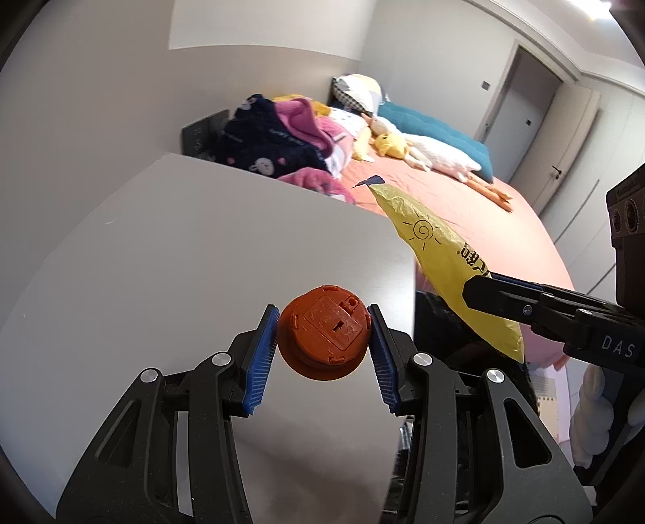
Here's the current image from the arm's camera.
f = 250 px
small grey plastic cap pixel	not in view
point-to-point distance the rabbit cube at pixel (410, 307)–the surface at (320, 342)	rabbit cube not found
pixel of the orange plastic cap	(325, 337)
